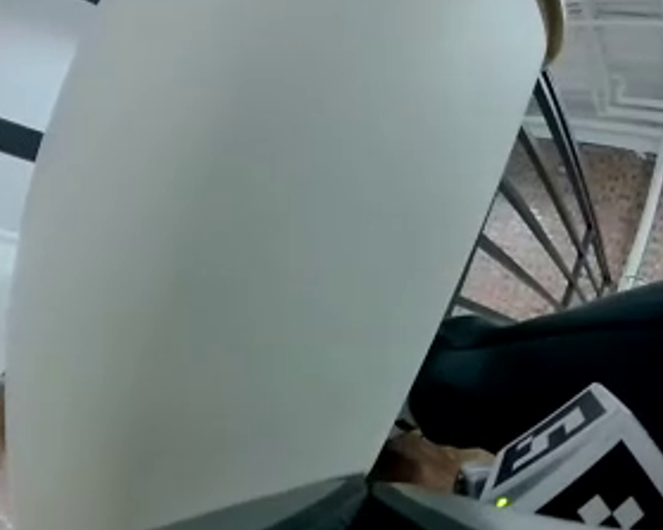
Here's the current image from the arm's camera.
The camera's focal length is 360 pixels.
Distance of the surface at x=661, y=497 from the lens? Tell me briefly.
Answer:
0.07 m or so.
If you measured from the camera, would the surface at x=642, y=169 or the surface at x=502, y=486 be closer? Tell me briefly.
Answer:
It's the surface at x=502, y=486.
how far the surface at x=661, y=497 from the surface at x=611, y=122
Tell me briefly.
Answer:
The distance is about 5.84 m.
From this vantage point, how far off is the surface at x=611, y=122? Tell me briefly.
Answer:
Estimated at 4.02 m.
